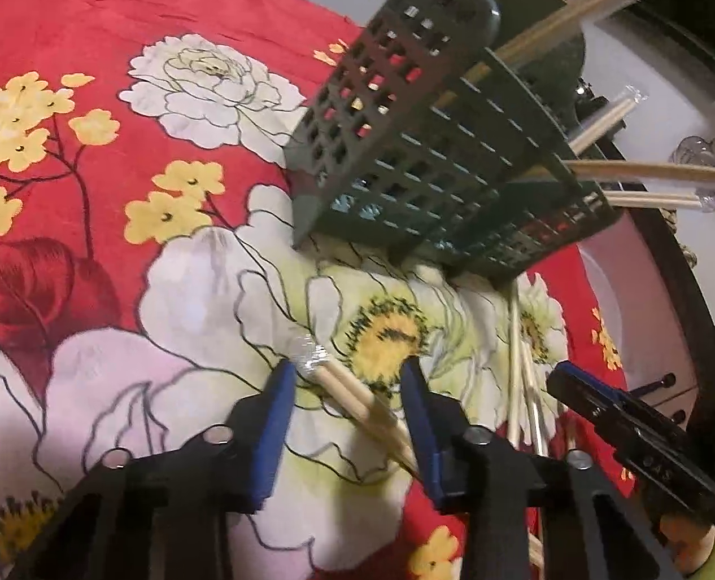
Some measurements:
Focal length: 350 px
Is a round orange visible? No.
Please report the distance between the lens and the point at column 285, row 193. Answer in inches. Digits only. 5.9
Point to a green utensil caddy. column 415, row 155
